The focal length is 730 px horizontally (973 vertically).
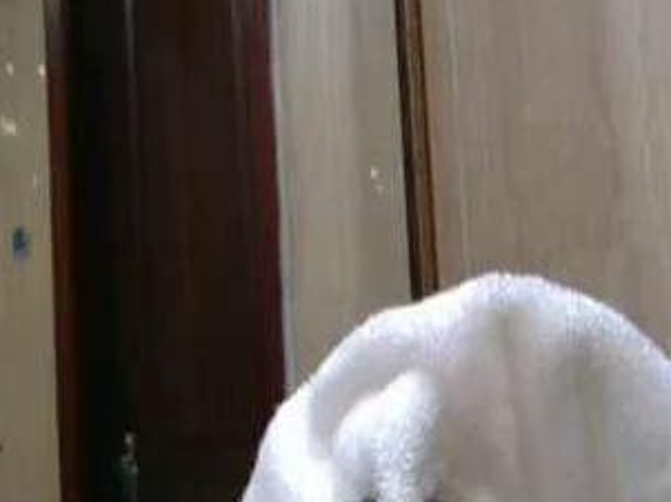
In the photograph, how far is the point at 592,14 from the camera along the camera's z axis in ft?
2.82

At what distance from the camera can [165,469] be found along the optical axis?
1487 mm

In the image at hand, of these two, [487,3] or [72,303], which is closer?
[487,3]

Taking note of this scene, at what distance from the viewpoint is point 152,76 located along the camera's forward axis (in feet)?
5.13

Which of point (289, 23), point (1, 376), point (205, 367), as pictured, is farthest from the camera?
point (1, 376)

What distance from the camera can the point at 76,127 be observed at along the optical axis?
1669mm

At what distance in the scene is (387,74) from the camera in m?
1.08

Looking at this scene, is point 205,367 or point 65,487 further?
point 65,487

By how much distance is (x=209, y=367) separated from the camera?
54.19 inches

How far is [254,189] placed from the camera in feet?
4.02

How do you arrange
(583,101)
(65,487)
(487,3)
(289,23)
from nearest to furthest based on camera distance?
(583,101)
(487,3)
(289,23)
(65,487)

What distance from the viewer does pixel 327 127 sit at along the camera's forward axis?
3.731 feet

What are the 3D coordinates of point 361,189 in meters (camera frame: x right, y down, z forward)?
(0.037, -0.068, 1.094)

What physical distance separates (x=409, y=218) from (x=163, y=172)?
786mm

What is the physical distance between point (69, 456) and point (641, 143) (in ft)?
4.14

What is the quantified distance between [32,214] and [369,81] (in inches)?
41.44

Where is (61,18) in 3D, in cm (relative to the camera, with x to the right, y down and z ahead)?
(-62.6, -39.5, 168.5)

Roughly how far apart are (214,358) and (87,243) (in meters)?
0.45

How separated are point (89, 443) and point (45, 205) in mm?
453

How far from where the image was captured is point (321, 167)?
44.99 inches

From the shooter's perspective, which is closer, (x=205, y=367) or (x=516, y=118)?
(x=516, y=118)

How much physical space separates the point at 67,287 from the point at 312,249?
0.72m

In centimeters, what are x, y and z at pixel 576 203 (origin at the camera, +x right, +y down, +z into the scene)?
(28.6, -4.2, 85.7)
